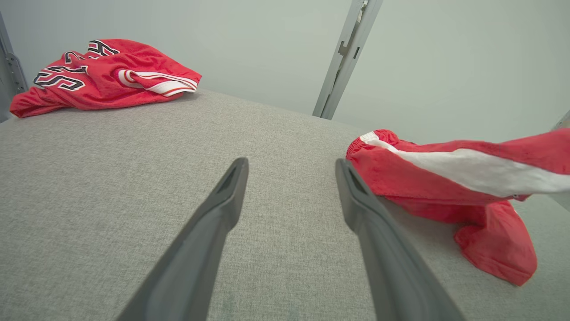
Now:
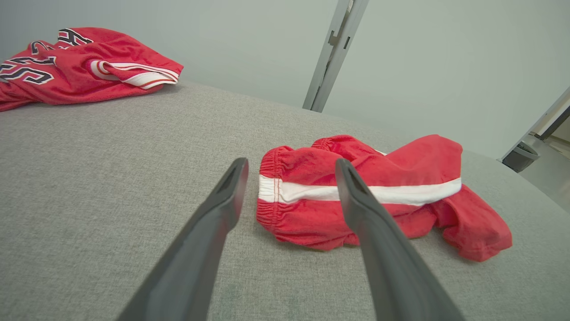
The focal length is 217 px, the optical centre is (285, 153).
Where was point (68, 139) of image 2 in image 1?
[99, 141]
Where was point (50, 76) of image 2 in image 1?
[82, 84]
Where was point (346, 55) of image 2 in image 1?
[356, 64]
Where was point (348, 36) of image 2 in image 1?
[358, 46]
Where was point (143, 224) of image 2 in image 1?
[167, 219]
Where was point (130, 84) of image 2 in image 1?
[153, 91]
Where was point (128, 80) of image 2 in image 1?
[151, 88]
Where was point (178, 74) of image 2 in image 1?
[197, 82]
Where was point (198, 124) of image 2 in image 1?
[216, 129]
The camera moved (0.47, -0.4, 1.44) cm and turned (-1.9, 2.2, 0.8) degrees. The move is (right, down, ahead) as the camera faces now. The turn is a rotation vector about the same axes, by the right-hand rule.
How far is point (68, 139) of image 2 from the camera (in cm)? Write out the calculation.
Same point in image 1: (99, 141)
Lens distortion: too large to triangulate
Depth by eye ≈ 21.8 cm
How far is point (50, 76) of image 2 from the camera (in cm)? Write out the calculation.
Same point in image 1: (82, 84)
Lens distortion: too large to triangulate
Depth by eye ≈ 24.9 cm
